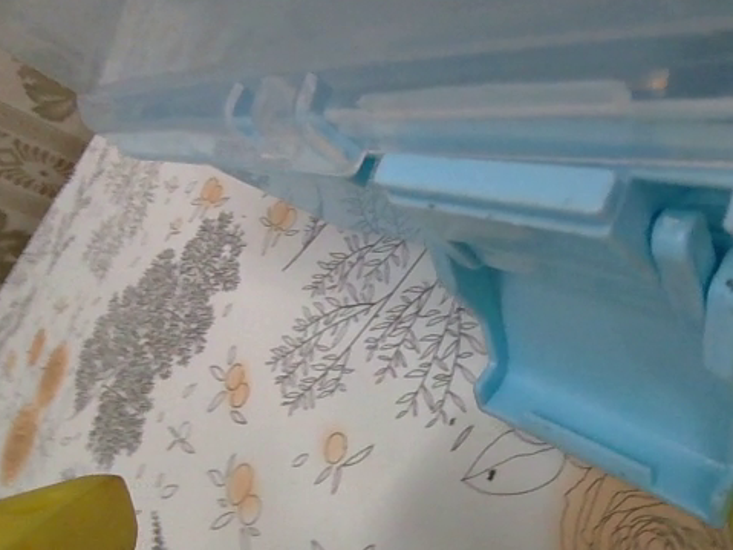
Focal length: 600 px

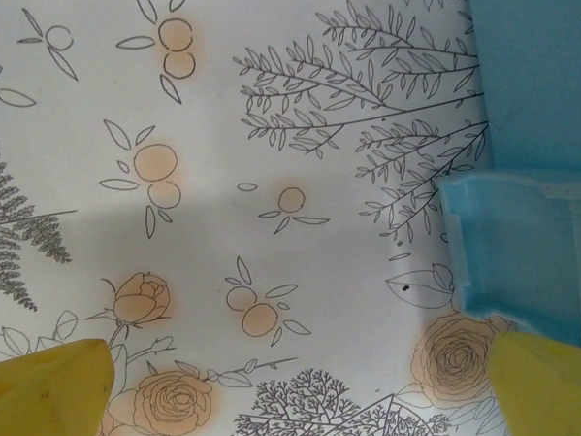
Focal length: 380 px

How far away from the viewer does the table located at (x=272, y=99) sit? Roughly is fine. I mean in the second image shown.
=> 11 centimetres
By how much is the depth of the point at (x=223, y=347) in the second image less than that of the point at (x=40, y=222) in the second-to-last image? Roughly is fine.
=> 32 centimetres
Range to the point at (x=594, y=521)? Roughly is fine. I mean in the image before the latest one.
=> 11 centimetres
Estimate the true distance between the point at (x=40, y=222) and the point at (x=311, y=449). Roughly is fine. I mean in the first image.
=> 36 centimetres
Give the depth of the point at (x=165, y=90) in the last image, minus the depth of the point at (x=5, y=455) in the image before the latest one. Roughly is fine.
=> -22 centimetres
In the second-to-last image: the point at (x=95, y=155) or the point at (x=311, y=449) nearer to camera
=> the point at (x=311, y=449)
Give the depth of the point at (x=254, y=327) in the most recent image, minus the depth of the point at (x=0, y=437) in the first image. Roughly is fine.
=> -22 centimetres
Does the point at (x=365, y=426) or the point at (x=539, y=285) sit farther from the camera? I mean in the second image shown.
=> the point at (x=365, y=426)
